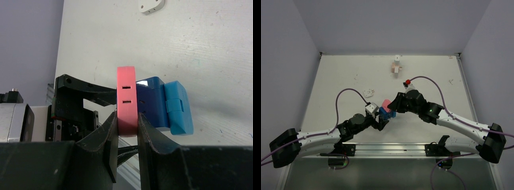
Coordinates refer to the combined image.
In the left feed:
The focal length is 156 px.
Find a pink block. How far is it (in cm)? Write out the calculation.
Position in the image: (126, 95)
Edge pixels: (125, 66), (128, 136)
Apparent span = √((128 − 125)² + (136 − 66)²) = 70 px
True span ≈ 6.2 cm
Distance = focal length × true span ÷ apparent span = 156 × 6.2 ÷ 70 = 13.8 cm
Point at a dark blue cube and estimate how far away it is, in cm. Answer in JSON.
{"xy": [152, 103], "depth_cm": 17.1}
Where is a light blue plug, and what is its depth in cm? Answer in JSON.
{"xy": [178, 109], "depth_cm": 16.9}
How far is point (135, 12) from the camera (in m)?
0.356
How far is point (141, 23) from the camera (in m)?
0.347
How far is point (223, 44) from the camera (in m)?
0.246
